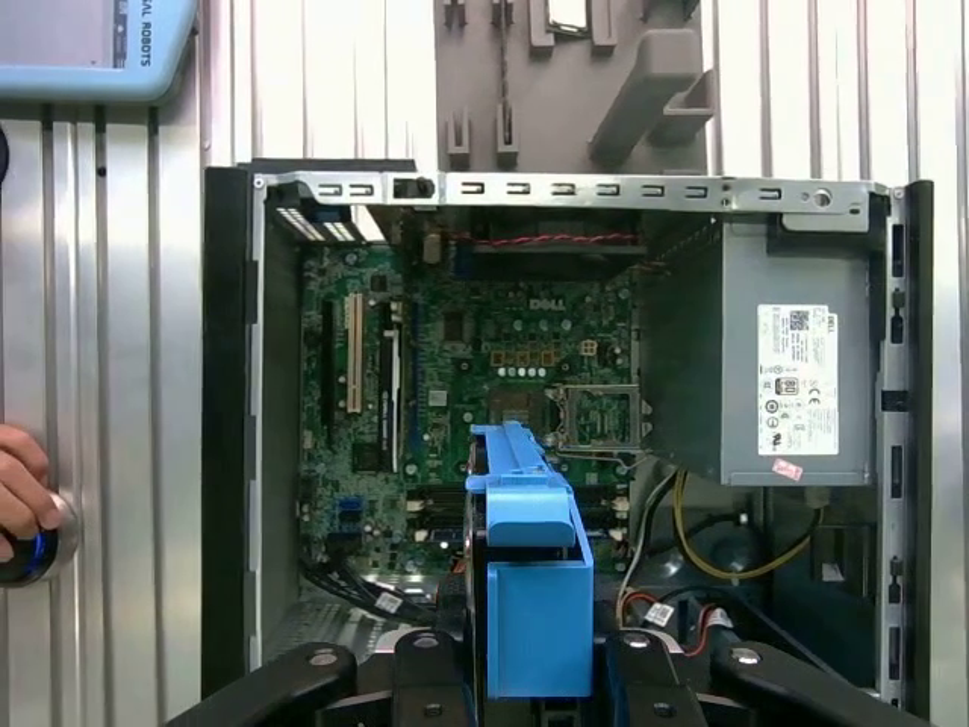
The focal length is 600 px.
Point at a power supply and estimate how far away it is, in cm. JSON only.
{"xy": [772, 365], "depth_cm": 30.9}
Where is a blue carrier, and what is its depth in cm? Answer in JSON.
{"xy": [529, 576], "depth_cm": 11.8}
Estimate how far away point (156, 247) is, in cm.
46.1
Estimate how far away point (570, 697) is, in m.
0.117
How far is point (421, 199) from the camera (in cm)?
29.0
